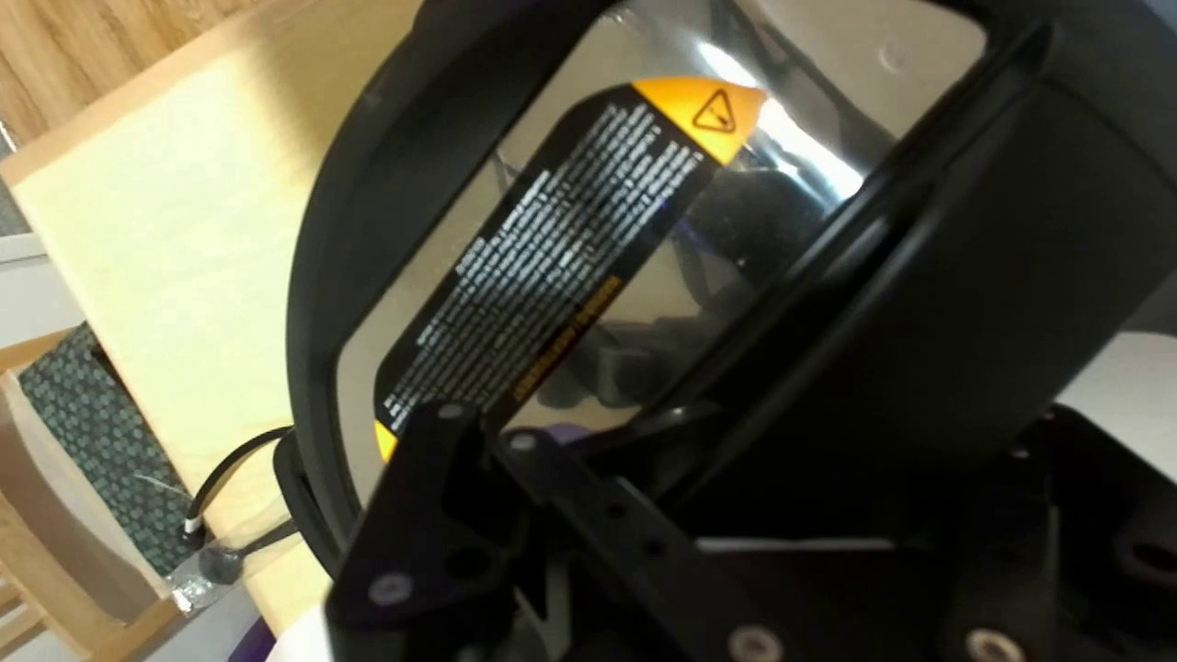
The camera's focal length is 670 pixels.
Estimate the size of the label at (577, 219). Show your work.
True size ~ 12.6 cm
Edge pixels: (381, 453), (697, 79)
Apparent size = sqrt((697 - 381)**2 + (453 - 79)**2) = 490 px
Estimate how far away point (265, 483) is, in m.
0.534
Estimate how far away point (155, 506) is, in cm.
93.2
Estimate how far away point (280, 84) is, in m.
0.441
